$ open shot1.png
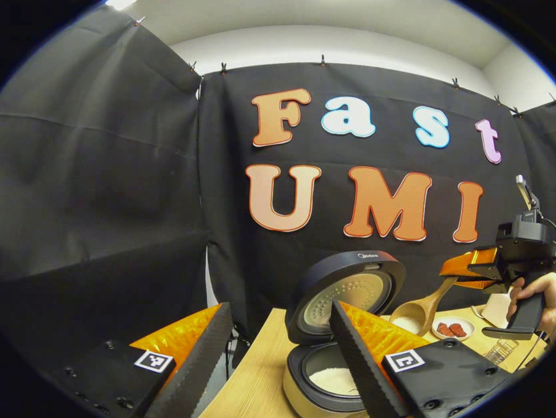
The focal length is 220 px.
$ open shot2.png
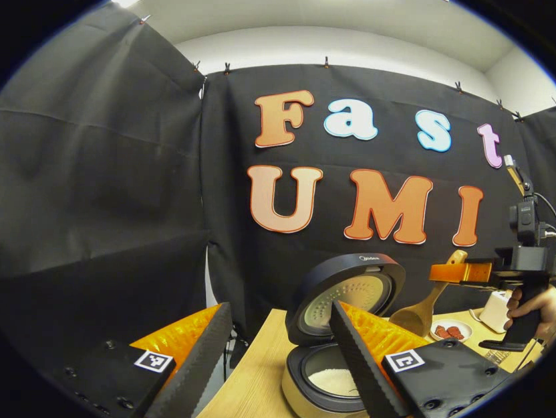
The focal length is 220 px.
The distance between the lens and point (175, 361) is 6.5 cm.
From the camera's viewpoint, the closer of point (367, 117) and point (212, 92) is point (367, 117).
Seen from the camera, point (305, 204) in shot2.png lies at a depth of 89.0 cm.
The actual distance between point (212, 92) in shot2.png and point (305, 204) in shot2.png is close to 83.2 cm.
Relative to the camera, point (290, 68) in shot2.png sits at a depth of 88.6 cm.
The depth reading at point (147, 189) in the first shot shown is 63.6 cm.
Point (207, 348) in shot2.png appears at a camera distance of 9.0 cm.
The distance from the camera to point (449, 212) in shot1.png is 70.7 cm.
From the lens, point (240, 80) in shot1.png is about 93.5 cm away.
